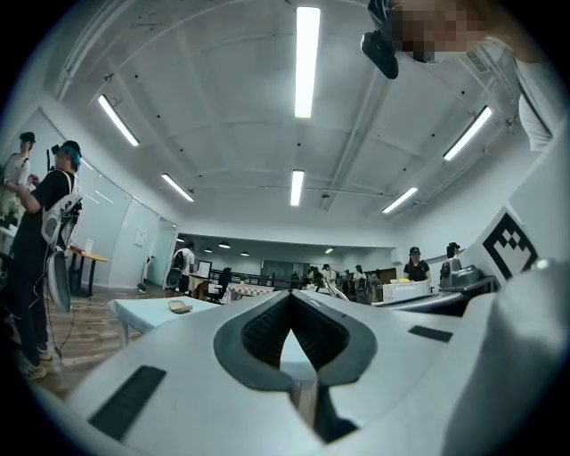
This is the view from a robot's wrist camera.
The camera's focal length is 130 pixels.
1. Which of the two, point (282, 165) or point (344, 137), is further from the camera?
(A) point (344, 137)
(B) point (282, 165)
(B) point (282, 165)
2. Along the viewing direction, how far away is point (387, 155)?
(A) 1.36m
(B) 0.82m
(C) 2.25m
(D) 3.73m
(C) 2.25m
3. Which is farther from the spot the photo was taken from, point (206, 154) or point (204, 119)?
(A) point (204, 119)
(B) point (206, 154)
(B) point (206, 154)
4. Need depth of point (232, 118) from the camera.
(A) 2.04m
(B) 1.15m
(A) 2.04m
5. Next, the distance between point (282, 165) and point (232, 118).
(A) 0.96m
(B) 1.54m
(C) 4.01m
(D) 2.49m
(B) 1.54m
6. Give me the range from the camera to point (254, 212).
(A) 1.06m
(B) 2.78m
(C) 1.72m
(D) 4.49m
(D) 4.49m
